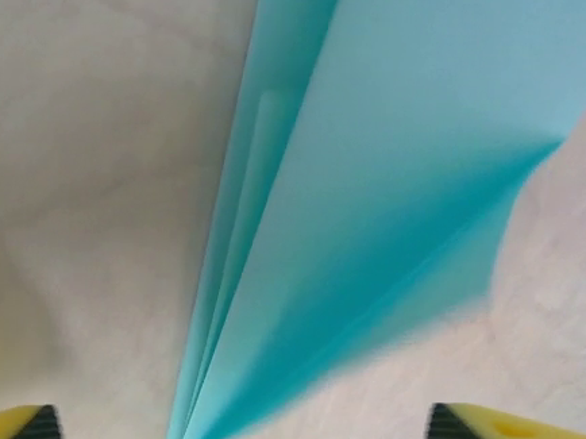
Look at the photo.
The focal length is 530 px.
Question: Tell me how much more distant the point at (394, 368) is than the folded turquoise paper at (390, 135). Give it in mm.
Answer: 37

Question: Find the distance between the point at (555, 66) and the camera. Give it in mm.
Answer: 130

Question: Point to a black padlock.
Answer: Not found.

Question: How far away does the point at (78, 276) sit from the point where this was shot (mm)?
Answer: 94

